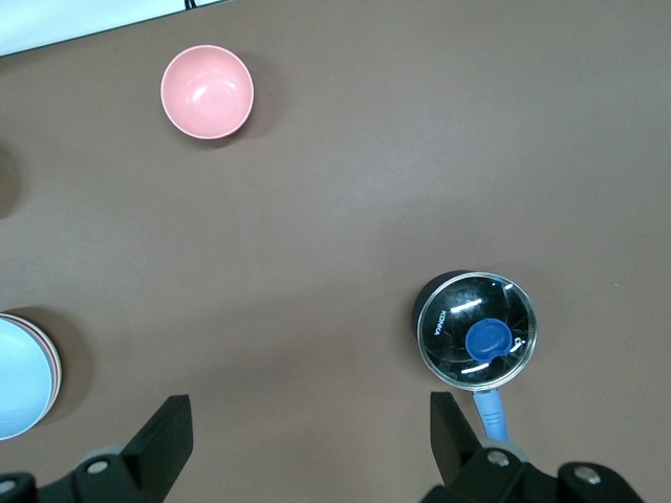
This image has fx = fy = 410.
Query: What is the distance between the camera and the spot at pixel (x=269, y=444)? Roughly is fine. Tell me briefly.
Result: Approximately 0.67 m.
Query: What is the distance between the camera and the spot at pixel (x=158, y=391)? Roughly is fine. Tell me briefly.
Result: Approximately 0.67 m.
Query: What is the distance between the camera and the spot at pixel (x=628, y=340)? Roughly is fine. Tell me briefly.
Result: Approximately 0.65 m.
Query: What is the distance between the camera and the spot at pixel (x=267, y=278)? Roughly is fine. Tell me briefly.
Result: Approximately 0.66 m.
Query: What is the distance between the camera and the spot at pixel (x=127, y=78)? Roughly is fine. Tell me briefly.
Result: Approximately 0.64 m.
